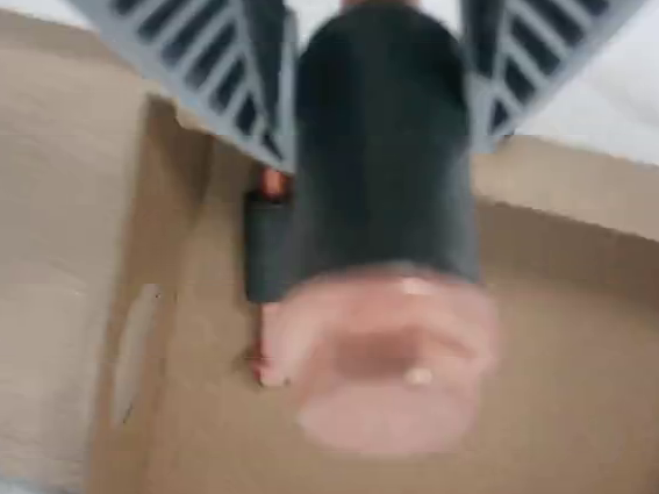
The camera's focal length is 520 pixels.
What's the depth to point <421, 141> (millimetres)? 105 mm.
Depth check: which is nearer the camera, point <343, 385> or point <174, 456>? Point <343, 385>.
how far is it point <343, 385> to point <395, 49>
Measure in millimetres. 72 mm.
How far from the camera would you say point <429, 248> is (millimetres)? 94 mm.
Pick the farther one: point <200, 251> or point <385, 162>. Point <200, 251>.
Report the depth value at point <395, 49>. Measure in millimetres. 114 mm.
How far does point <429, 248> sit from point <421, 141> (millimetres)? 24 mm.
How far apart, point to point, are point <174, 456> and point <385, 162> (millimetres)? 231 mm.
